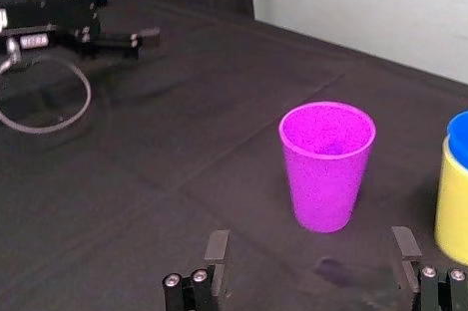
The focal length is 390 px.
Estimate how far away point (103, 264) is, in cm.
27.3
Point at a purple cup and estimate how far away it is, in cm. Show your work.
Position in the image: (326, 136)
Edge pixels: (299, 222), (335, 103)
Apparent size = sqrt((335 - 299)^2 + (222 - 103)^2) = 124 px
Physical size ≈ 9.4 cm
Depth = focal length * physical size / apparent size = 390 * 9.4 / 124 = 29.6 cm
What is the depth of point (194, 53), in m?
0.567
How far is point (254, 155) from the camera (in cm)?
37.1
